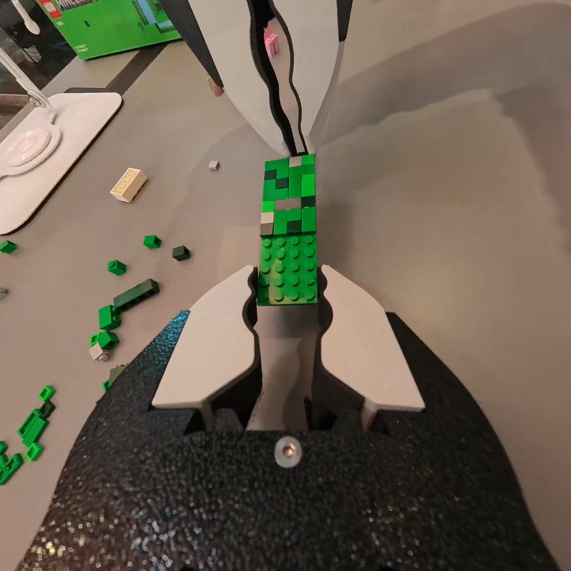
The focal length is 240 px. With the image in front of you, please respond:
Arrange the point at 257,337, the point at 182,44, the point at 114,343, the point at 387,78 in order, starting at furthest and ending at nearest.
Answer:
the point at 182,44
the point at 387,78
the point at 114,343
the point at 257,337

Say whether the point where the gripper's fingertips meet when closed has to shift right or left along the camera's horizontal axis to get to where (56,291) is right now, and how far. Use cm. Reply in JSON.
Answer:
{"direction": "left", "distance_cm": 19.8}

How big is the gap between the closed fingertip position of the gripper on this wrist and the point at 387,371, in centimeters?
8.6

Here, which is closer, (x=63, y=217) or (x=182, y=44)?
(x=63, y=217)

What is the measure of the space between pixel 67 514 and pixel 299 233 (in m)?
0.126

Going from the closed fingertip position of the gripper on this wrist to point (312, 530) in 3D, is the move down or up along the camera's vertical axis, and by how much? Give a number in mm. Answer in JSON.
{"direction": "down", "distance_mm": 50}

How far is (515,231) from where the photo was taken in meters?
0.146

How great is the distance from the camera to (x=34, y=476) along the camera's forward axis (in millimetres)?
149

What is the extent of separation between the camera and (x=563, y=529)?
97 millimetres

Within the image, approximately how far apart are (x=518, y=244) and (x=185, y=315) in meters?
0.188

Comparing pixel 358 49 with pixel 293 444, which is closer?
pixel 293 444

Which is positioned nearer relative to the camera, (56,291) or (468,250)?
(468,250)

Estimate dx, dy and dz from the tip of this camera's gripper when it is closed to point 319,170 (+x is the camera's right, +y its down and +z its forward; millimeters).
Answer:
(28, -87, 55)

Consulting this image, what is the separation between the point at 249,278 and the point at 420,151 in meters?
0.172

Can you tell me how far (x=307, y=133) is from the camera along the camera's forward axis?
0.137 m

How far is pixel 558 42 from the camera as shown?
19.6 cm

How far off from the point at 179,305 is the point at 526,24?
0.381 metres

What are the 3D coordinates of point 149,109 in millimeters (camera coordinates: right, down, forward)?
(-166, -215, 292)

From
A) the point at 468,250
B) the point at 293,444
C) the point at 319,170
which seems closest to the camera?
the point at 293,444

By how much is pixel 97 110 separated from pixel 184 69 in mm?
124

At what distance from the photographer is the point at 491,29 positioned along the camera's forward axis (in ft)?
0.719

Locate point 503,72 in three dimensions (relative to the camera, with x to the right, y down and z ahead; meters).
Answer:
(0.179, -0.174, 0.196)

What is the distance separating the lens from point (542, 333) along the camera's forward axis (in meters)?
0.123

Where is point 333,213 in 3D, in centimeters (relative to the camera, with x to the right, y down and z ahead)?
(3.6, -5.4, 17.9)

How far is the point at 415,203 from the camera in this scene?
16.8 cm

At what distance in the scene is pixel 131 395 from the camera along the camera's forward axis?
6.4 cm

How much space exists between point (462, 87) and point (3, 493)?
1.445ft
